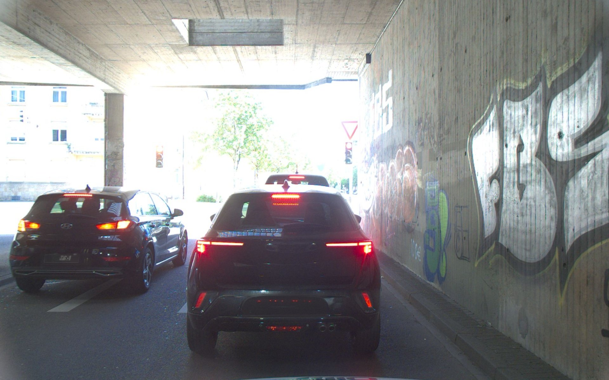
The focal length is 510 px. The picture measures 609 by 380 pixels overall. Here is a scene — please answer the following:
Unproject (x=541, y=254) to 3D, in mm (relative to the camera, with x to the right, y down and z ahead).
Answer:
(2046, 568, 4515)

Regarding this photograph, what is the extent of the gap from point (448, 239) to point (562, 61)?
133 inches

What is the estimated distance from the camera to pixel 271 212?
5047mm

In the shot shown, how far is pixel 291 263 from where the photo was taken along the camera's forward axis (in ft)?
14.1

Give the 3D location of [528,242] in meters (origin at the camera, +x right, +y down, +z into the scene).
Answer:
(2.03, 0.49, 4.74)

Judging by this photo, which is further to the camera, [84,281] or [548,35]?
[84,281]

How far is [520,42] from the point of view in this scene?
4951 mm

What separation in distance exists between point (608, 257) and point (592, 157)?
0.71 m

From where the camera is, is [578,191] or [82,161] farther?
[82,161]

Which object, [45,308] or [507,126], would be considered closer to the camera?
[507,126]

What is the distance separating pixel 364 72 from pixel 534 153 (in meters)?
10.3

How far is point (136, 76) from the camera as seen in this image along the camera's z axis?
15.6 m

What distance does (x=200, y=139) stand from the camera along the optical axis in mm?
55344

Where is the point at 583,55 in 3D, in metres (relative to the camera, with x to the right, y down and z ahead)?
(2.09, -0.96, 3.91)

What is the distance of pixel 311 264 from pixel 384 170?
779 cm

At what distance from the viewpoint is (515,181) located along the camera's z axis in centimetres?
502

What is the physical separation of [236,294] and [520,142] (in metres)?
3.02

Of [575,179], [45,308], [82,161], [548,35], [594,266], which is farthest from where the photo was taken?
[82,161]

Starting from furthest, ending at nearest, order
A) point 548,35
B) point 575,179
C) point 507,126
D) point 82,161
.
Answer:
point 82,161
point 507,126
point 548,35
point 575,179

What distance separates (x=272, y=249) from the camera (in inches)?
168

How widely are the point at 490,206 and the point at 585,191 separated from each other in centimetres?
184

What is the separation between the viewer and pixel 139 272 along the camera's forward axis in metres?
6.91

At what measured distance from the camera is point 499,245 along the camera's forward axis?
5.45 meters
